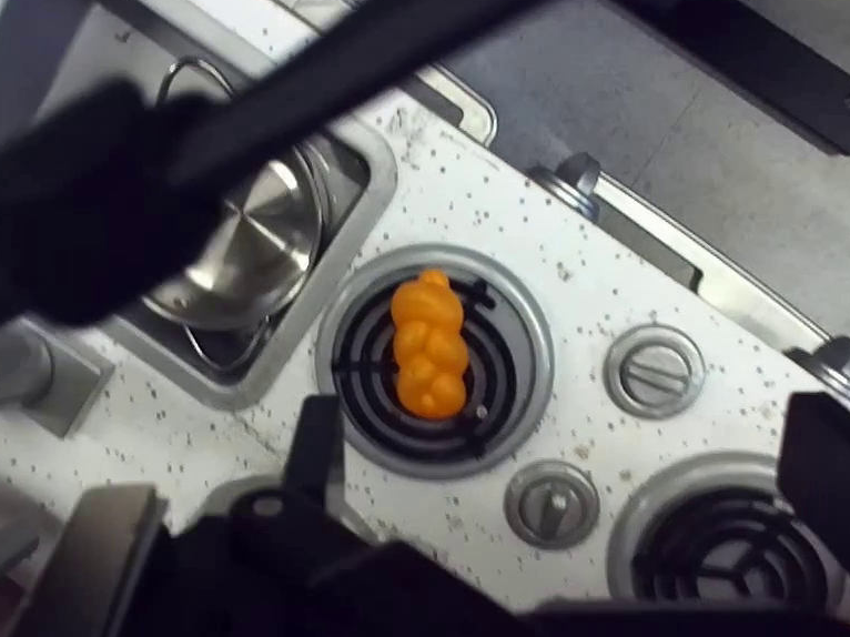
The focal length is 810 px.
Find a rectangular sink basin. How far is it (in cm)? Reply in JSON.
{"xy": [80, 20], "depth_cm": 51.4}
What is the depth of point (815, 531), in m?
0.149
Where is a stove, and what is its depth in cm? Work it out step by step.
Location: (425, 450)
Edge pixels: (378, 257), (495, 464)
Size in the image = √((495 − 378)² + (464 − 257)²) = 238 px
True size ≈ 13.4 cm
Distance from the camera = focal length × true size / size in the image = 810 × 13.4 / 238 = 45.6 cm
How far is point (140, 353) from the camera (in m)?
0.474
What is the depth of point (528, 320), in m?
0.448
